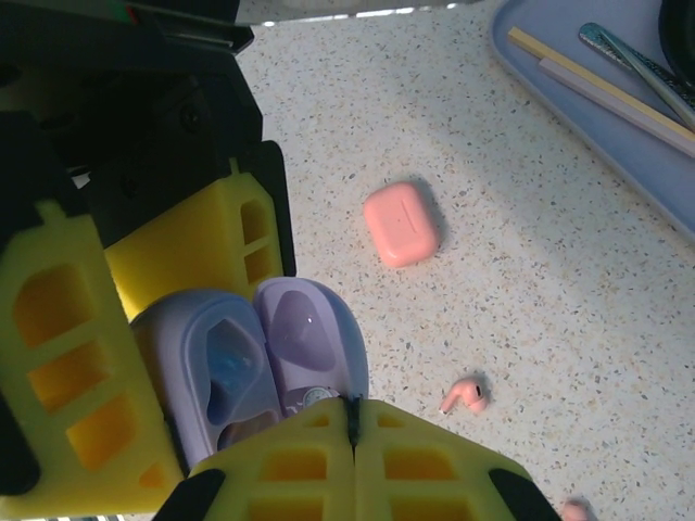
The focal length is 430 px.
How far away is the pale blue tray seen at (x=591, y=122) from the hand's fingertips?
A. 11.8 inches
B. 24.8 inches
A.
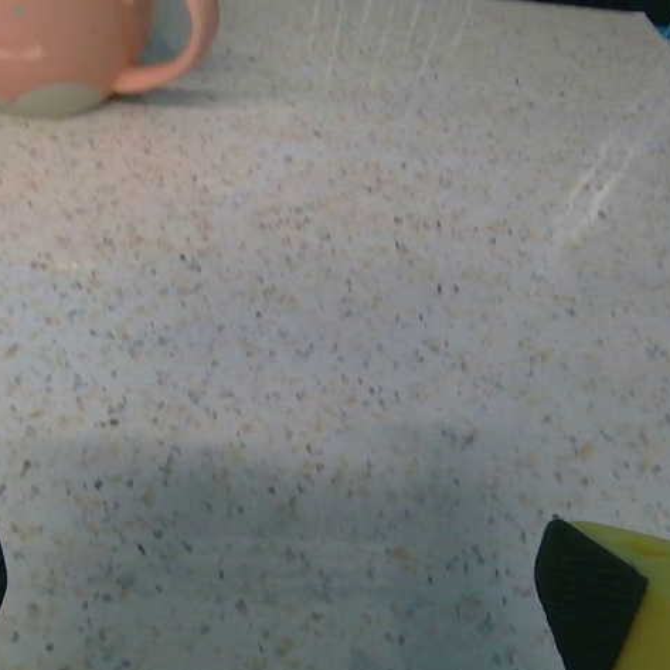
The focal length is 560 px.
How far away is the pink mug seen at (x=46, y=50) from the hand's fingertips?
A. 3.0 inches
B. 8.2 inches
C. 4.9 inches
B.
